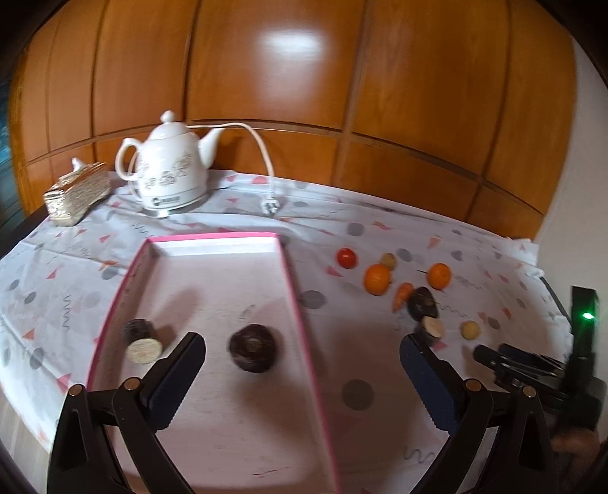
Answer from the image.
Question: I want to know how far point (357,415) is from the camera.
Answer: Approximately 163 mm.

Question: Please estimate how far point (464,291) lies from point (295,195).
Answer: Approximately 391 mm.

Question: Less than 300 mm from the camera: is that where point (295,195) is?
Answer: No.

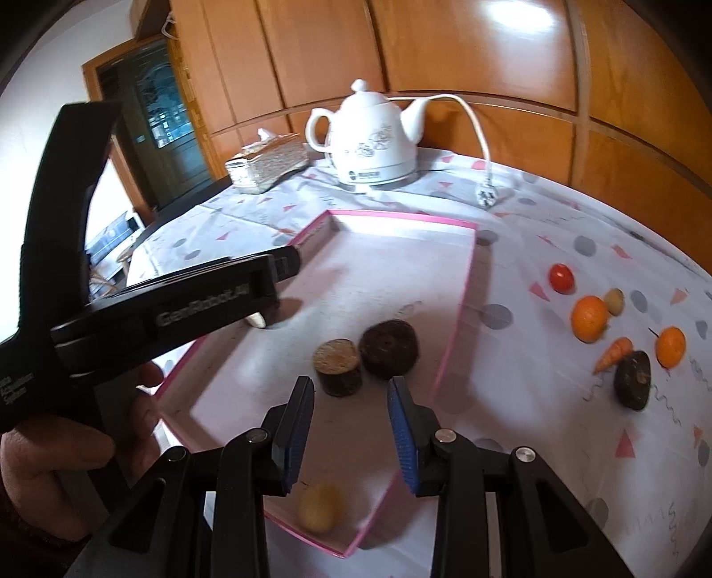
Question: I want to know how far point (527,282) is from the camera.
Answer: Approximately 225 mm.

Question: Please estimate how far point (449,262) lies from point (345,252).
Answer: Approximately 116 mm.

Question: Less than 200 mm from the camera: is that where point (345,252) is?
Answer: No.

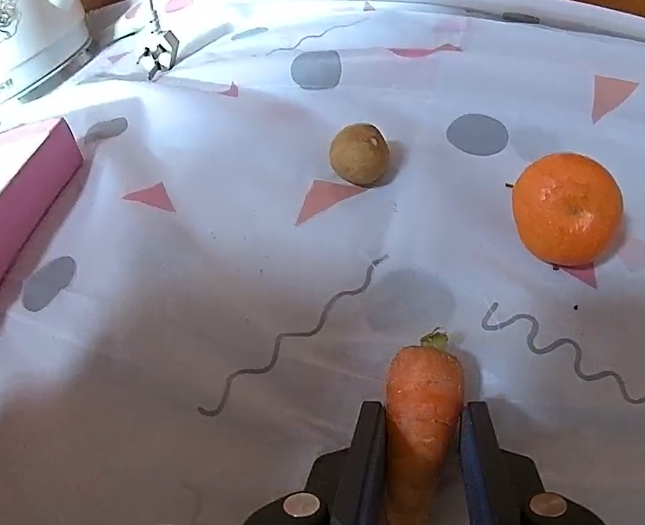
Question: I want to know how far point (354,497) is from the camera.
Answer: Approximately 80 mm.

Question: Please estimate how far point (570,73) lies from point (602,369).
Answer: Approximately 160 mm.

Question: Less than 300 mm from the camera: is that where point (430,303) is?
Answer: Yes.

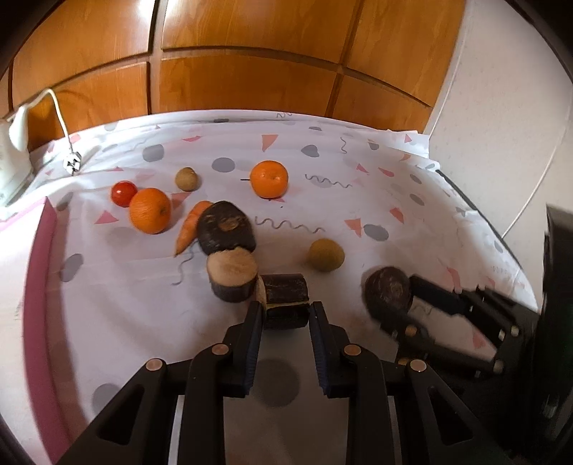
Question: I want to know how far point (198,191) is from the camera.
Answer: Approximately 219 mm.

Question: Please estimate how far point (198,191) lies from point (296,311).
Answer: Approximately 172 mm.

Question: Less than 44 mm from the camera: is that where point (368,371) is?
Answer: No.

